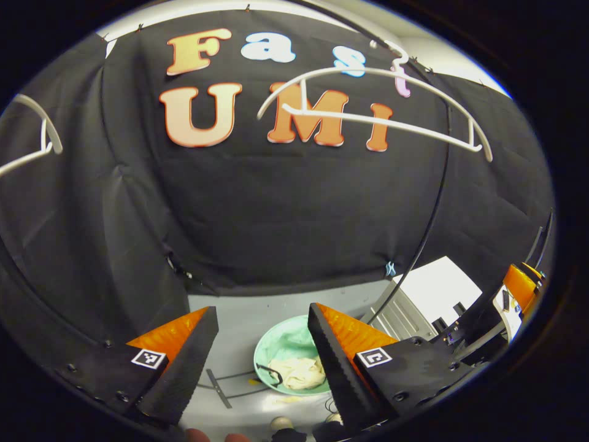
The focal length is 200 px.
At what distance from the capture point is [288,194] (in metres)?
0.927

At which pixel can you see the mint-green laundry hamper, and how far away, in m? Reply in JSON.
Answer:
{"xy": [279, 345], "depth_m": 0.690}

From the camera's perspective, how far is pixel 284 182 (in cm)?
88.8

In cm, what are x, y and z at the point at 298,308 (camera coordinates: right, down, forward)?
(4.9, 69.8, 126.3)

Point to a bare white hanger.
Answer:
[372,107]

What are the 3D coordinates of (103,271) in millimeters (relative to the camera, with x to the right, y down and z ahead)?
(-701, 217, 447)

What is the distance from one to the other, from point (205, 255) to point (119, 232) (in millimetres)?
526

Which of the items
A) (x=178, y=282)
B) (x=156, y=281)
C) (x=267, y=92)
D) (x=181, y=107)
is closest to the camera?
(x=181, y=107)

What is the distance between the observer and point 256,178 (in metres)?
0.837

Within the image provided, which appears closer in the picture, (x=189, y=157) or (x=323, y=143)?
(x=189, y=157)

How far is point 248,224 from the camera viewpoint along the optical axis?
3.146ft

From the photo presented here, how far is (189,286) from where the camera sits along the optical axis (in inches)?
44.26

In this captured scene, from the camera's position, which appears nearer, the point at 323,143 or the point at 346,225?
the point at 323,143

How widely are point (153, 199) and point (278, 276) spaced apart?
92.2cm

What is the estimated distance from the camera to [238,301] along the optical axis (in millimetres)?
1252

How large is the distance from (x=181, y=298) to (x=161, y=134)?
107.9cm

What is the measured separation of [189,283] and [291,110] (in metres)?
1.299

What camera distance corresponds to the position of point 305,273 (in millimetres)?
1293

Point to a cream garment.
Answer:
(302, 372)

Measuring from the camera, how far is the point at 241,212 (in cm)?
91.2
